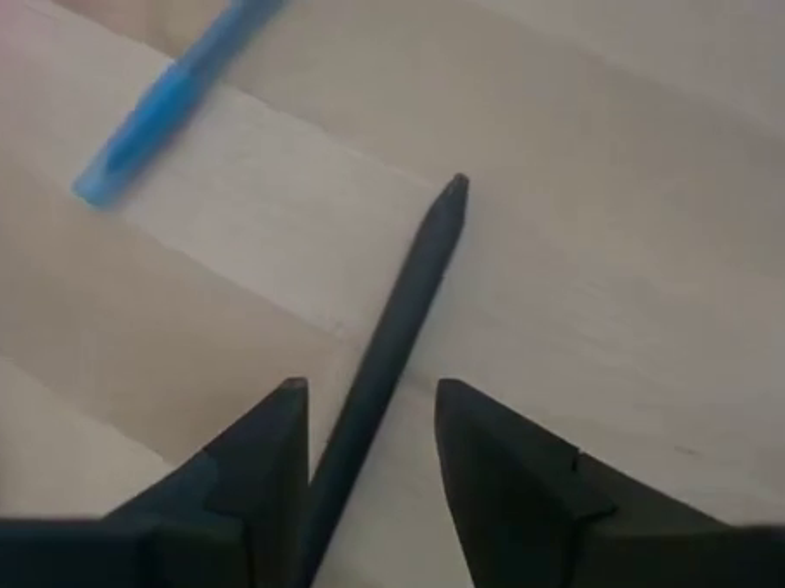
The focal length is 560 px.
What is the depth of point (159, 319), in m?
0.158
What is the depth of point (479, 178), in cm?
15.2
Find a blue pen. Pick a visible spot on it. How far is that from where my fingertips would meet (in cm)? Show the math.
Where the fingertips would meet: pixel (381, 407), depth ≈ 10.9 cm
Blue pen: pixel (165, 109), depth ≈ 16.0 cm
Ahead = object depth − fingertip depth = 16.0 − 10.9 = 5.1 cm
Right of the fingertips ≈ -5.7 cm
Down from the fingertips ≈ -7.6 cm
Total distance = √(ahead² + right² + down²) = √(5.1² + (-5.7)² + (-7.6)²) = 10.8 cm
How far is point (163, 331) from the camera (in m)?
0.157
